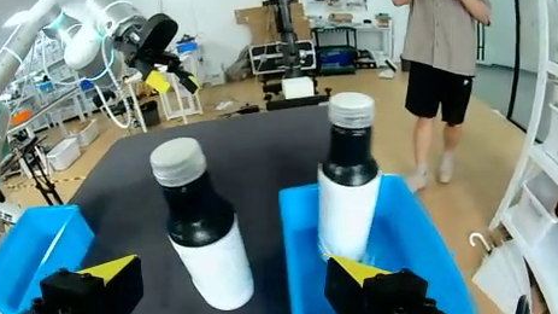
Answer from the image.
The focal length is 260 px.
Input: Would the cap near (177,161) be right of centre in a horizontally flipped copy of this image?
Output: Yes.
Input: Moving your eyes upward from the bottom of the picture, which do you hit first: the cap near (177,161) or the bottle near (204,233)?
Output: The bottle.
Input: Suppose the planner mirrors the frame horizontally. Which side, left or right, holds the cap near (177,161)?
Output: Right.
